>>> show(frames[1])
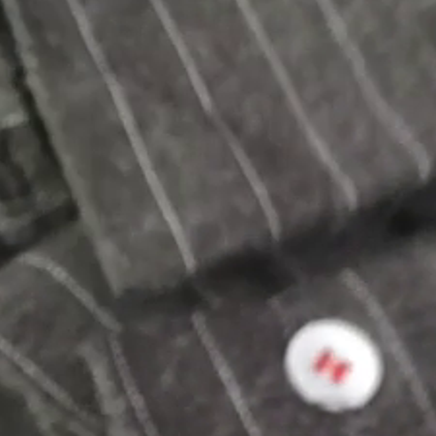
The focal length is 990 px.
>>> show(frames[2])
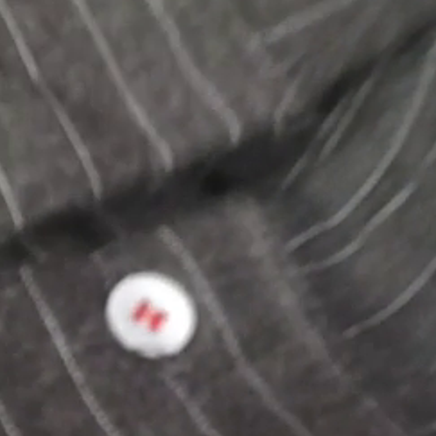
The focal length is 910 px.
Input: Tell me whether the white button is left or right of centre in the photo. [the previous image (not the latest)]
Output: right
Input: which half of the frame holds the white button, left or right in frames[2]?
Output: left
